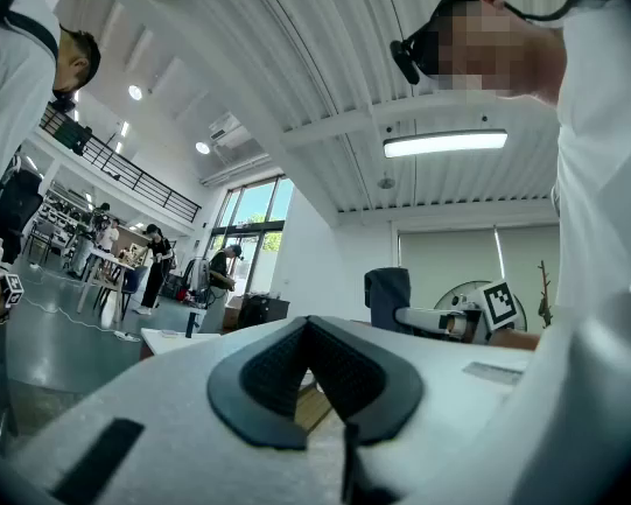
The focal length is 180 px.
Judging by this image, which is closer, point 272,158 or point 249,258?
point 272,158

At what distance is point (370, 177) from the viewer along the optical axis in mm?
2344

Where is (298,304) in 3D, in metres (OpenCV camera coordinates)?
(-0.310, 0.963, 3.165)

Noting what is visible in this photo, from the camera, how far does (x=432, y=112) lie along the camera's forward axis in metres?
1.243

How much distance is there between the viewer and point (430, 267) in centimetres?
270.3

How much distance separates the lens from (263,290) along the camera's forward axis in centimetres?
351.1

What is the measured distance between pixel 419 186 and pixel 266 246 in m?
3.186

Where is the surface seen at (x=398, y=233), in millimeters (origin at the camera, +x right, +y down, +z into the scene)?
(1487, -313, 3015)

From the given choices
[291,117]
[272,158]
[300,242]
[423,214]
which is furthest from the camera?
[300,242]

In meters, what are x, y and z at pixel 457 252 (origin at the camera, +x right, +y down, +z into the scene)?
(2.432, 0.052, 2.609)

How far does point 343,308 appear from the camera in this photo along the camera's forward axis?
286.0 centimetres

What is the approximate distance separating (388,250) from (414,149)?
173.3 centimetres

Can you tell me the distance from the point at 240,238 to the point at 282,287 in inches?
71.18

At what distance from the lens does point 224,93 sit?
1045 mm

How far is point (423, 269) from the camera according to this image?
2.733 m

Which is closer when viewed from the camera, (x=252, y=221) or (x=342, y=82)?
(x=342, y=82)

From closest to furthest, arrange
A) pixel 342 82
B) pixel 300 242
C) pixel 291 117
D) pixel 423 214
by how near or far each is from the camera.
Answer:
pixel 342 82
pixel 291 117
pixel 423 214
pixel 300 242

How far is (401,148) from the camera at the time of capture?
4.833ft

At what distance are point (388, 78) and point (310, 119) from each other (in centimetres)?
88.7

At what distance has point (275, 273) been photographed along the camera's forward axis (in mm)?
3537

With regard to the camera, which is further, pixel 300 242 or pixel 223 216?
pixel 223 216

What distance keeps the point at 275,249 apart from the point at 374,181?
7.868 feet

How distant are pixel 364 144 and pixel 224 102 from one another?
1.559m
